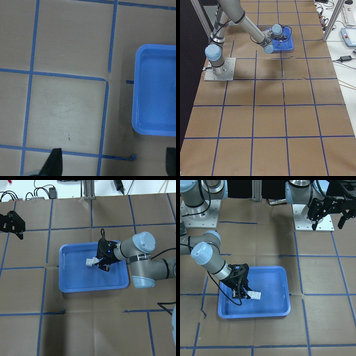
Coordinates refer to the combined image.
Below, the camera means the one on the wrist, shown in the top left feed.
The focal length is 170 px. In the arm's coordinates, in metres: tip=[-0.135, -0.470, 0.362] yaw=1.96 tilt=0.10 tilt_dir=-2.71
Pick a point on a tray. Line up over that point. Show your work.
Tray: at (141, 124)
Going straight down, the gripper lands at: (106, 106)
Gap right in the picture ≈ 0.106 m
Gap up in the picture ≈ -0.057 m
Picture right, in the arm's axes = (cos(yaw), sin(yaw)) = (cos(1.96), sin(1.96)) = (-0.379, 0.925)
Picture up, in the arm's axes = (-sin(yaw), cos(yaw)) = (-0.925, -0.379)
Move = gap right × picture right + gap up × picture up = 0.106 × (-0.379, 0.925) + (-0.057) × (-0.925, -0.379) = (0.013, 0.120) m
Goal = tip + move = (-0.135, -0.470) + (0.013, 0.120) = (-0.122, -0.350) m
Length of the move = √(0.013² + 0.120²) = 0.121 m
Lined up to begin with (within 0.02 m)? 0.121 ≥ 0.02, so no
